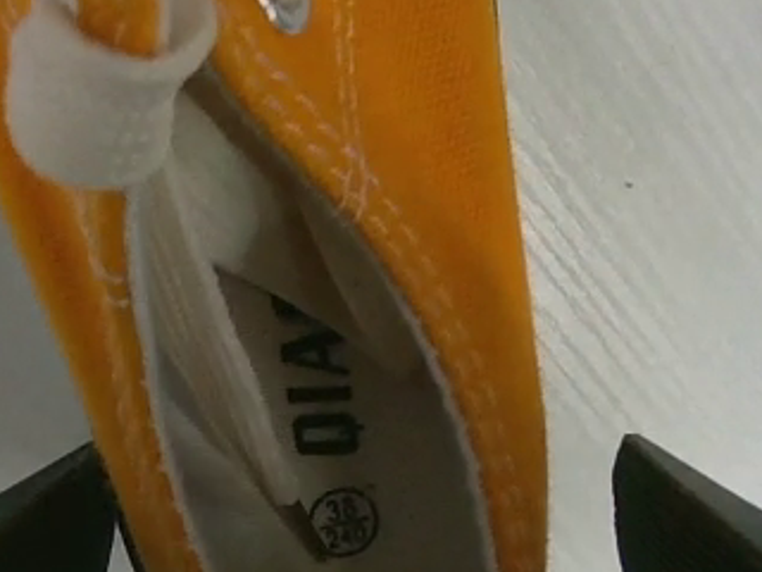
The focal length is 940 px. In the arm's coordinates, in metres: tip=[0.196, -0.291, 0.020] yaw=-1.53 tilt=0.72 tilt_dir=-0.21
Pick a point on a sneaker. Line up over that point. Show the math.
Sneaker: pixel (308, 244)
Spot straight below the gripper: (357, 458)
Offset right in the image ≈ -0.012 m
Offset up in the image ≈ 0.038 m
Image right, in the arm's axes = (cos(yaw), sin(yaw)) = (cos(-1.53), sin(-1.53)) = (0.041, -0.999)
Image up, in the arm's axes = (-sin(yaw), cos(yaw)) = (0.999, 0.041)
Move = offset right × image right + offset up × image up = -0.012 × (0.041, -0.999) + 0.038 × (0.999, 0.041) = (0.037, 0.014) m
New position = tip + move = (0.196, -0.291) + (0.037, 0.014) = (0.233, -0.277) m
Length of the move = √(0.037² + 0.014²) = 0.040 m
Already lined up (within 0.02 m)? 0.040 ≥ 0.02, so no
